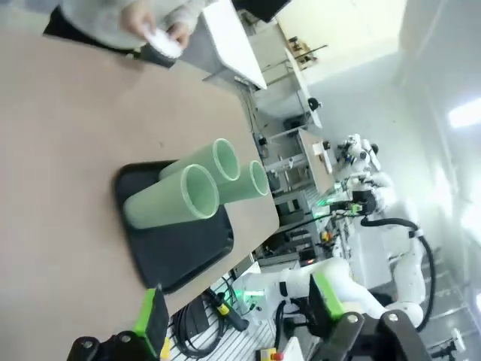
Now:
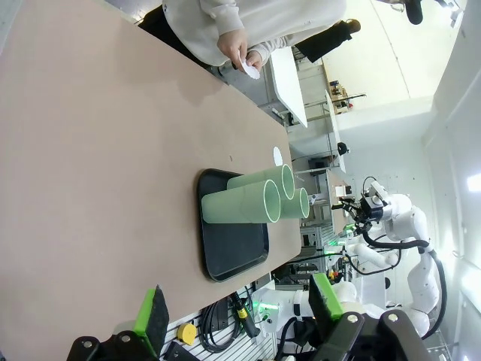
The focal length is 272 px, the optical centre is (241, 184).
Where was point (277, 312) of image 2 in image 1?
[264, 298]
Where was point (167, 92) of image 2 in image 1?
[59, 90]
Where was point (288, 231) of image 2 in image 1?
[255, 209]
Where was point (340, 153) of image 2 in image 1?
[312, 109]
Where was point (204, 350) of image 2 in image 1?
[187, 357]
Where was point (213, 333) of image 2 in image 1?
[192, 339]
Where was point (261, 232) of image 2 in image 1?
[221, 218]
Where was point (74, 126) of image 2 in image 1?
out of view
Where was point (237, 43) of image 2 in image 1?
[140, 15]
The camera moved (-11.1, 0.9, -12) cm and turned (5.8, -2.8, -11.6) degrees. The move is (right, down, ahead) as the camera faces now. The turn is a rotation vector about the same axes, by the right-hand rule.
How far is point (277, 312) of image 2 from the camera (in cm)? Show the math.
Match in image 1: (264, 298)
Lens distortion: too large to triangulate
Estimated depth ~ 102.5 cm
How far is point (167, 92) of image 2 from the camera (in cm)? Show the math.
Match in image 1: (59, 90)
Lens distortion: too large to triangulate
Estimated depth ~ 53.8 cm
